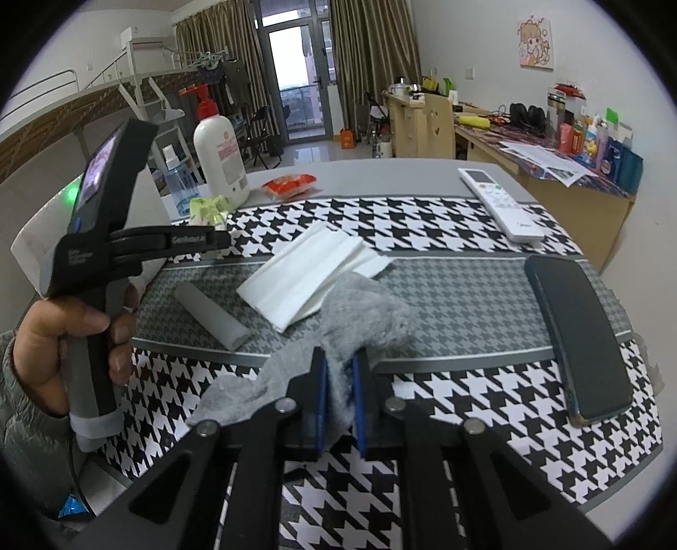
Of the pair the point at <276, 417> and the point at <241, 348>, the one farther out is the point at <241, 348>.
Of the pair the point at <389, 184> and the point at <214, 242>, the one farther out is the point at <389, 184>.
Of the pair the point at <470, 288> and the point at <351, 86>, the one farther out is the point at <351, 86>.
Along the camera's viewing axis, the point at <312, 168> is 43 centimeters out.
